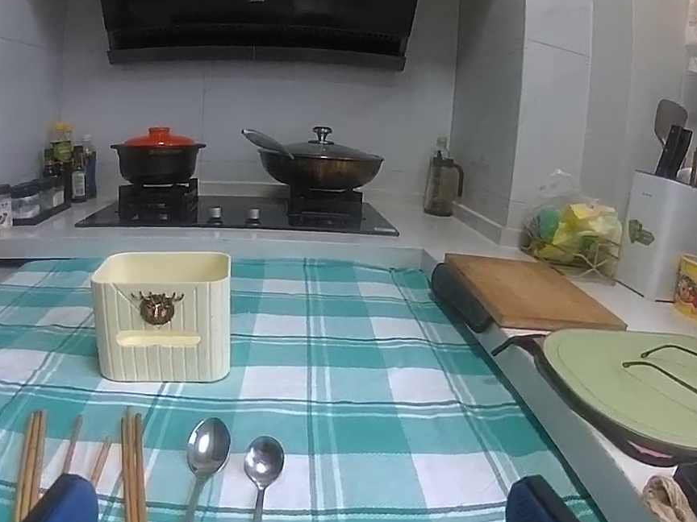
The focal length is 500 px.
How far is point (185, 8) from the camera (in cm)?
112.3
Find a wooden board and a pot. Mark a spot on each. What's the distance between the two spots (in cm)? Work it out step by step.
Wooden board: at (525, 294), depth ≈ 69.9 cm
Pot: at (319, 163), depth ≈ 110.5 cm
Gap in the image plane ≈ 44.6 cm
Depth gap = 110.5 − 69.9 = 40.6 cm
Distance = √(gap in the image plane² + depth gap²) = √(44.6² + 40.6²) = 60.3 cm
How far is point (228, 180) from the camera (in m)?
1.500
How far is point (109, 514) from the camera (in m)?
0.366
